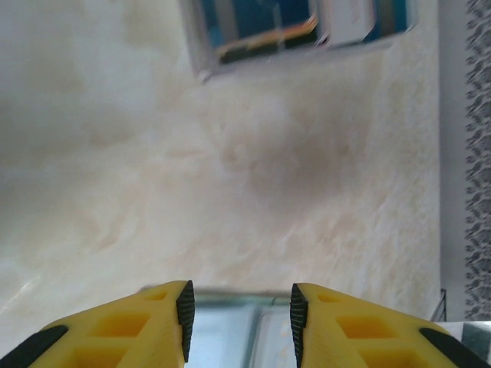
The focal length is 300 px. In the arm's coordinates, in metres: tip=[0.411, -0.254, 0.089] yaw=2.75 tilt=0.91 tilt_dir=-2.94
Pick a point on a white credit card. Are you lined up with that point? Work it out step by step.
White credit card: pixel (350, 18)
Spot straight below the gripper: (132, 258)
Gap right in the picture ≈ 0.084 m
Gap up in the picture ≈ 0.124 m
Picture right, in the arm's axes = (cos(yaw), sin(yaw)) = (cos(2.75), sin(2.75)) = (-0.924, 0.382)
Picture up, in the arm's axes = (-sin(yaw), cos(yaw)) = (-0.382, -0.924)
Move = gap right · picture right + gap up · picture up = 0.084 · (-0.924, 0.382) + 0.124 · (-0.382, -0.924) = (-0.125, -0.082) m
Goal = tip + move = (0.411, -0.254) + (-0.125, -0.082) = (0.286, -0.336) m
Distance to move = √((-0.125)² + (-0.082)²) = 0.149 m
Lined up (within 0.02 m)? 0.149 ≥ 0.02, so no
